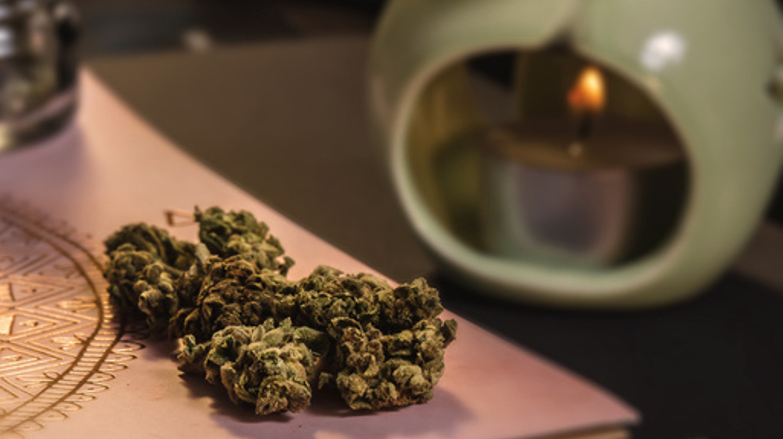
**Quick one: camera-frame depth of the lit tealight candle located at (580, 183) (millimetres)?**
360 mm, roughly.

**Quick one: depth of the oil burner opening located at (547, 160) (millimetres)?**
365 mm, roughly.

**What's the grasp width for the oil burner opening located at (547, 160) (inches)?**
2.3 in

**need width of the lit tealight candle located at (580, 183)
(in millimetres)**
That'd be about 39 mm.

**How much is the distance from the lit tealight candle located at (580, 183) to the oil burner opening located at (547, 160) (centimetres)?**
I'd say 0.9 cm.

